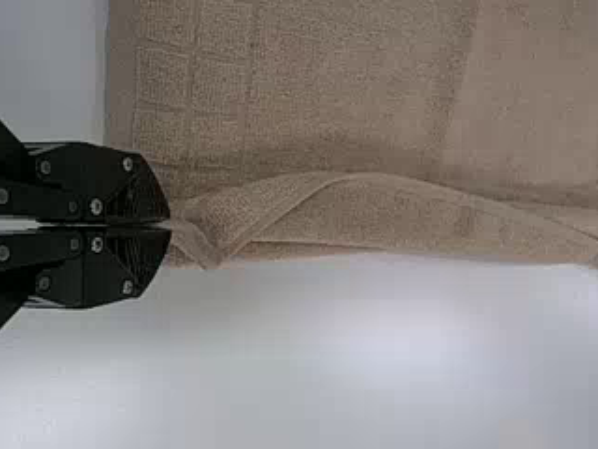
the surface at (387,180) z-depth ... 31 centimeters
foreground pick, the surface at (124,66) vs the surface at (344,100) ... the surface at (124,66)
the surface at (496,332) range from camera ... 39 centimeters
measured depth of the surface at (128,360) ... 26 centimeters
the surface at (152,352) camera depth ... 27 centimeters
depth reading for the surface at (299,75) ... 29 centimeters
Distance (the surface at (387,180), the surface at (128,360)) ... 22 centimeters
